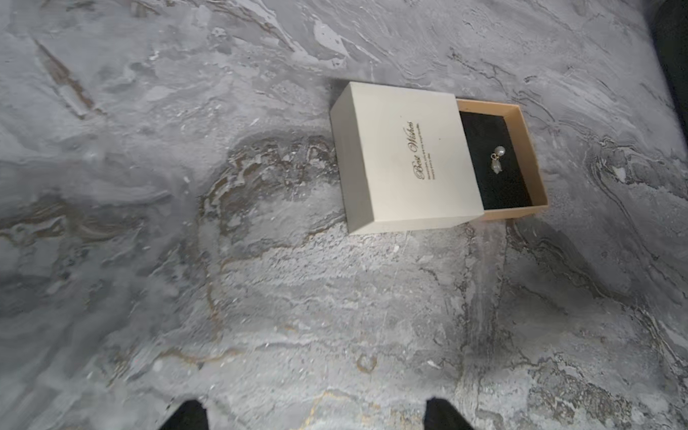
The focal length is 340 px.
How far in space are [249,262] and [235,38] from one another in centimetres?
15.3

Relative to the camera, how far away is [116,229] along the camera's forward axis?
0.18m

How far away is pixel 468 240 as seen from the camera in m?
0.29

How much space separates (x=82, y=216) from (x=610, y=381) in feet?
1.38

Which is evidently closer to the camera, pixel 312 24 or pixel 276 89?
pixel 276 89

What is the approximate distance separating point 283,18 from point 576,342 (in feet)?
1.15

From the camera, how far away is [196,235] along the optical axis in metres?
0.20

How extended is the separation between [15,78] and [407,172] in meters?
0.23

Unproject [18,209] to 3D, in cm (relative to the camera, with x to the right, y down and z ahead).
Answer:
(-16.7, -0.3, 16.1)

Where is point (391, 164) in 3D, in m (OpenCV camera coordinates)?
(0.030, -0.031, 0.228)

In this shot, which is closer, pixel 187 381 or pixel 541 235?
pixel 187 381

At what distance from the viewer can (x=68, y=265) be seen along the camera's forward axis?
0.538 feet

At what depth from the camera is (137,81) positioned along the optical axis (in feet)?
0.67

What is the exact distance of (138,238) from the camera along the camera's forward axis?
18.1 cm

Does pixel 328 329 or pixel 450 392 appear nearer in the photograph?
pixel 328 329

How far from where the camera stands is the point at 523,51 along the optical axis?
398mm

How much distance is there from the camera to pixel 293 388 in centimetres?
19.5

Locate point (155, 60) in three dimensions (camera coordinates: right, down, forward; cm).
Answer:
(-12.2, -9.3, 21.4)

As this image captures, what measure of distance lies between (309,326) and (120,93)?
6.95 inches

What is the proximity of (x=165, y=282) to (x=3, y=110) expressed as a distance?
12.1 centimetres

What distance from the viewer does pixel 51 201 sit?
0.552 feet

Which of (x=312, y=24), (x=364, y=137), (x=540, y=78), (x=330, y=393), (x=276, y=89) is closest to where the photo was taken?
(x=330, y=393)

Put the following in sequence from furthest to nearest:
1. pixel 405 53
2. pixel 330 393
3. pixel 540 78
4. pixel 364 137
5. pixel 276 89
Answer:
pixel 540 78, pixel 405 53, pixel 276 89, pixel 364 137, pixel 330 393
